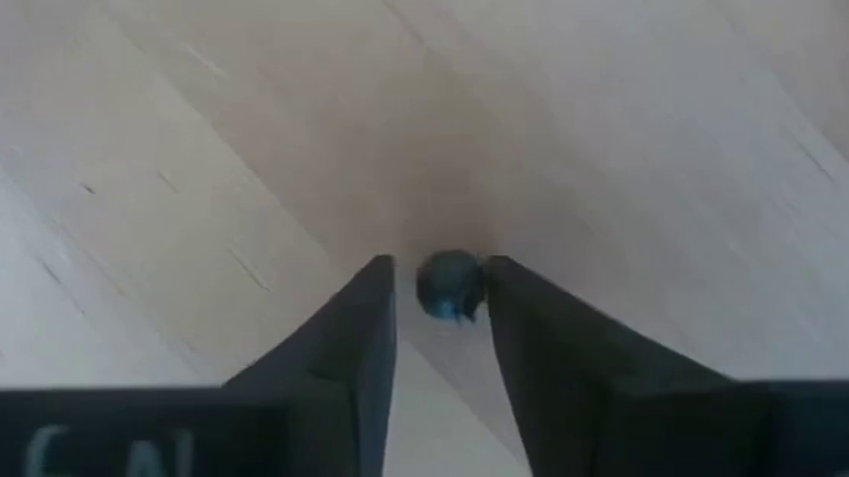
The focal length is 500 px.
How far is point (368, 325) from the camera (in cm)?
7.2
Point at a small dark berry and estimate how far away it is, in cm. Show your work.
Pixel: (449, 285)
Opposite edges: (447, 321), (453, 249)
Apparent size = sqrt((453 - 447)^2 + (321 - 249)^2) = 72 px
Real size ≈ 1.5 cm
Depth = focal length * real size / apparent size = 500 * 1.5 / 72 = 10.4 cm
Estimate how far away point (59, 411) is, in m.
0.034
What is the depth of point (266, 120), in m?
0.107
